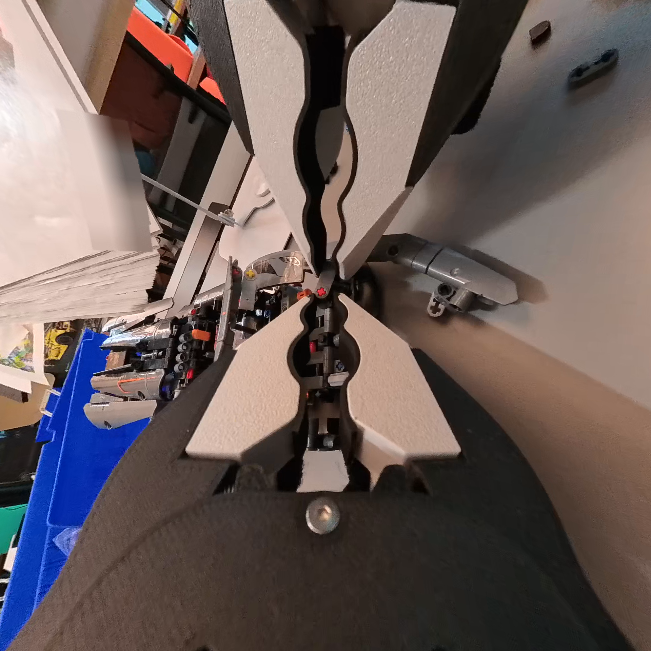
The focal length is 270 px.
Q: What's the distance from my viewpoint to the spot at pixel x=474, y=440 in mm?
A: 66
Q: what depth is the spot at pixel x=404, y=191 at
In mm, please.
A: 95
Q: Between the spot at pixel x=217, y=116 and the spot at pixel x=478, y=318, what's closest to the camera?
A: spot at pixel x=478, y=318
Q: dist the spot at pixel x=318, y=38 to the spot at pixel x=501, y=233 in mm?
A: 106
